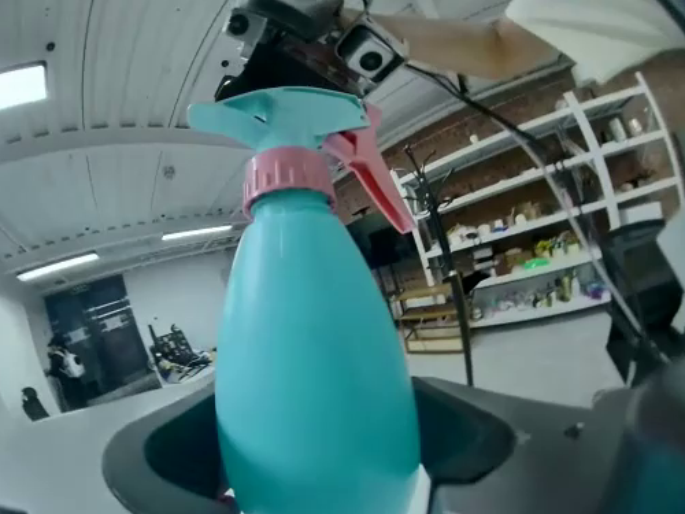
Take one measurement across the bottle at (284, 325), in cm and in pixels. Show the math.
True span ≈ 7.4 cm
Opposite edges: (220, 332), (389, 316)
Apparent span = √((389 − 220)² + (332 − 316)²) = 170 px
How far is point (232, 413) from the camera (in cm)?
6.9
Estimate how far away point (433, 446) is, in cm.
7.1
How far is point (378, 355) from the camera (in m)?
0.076
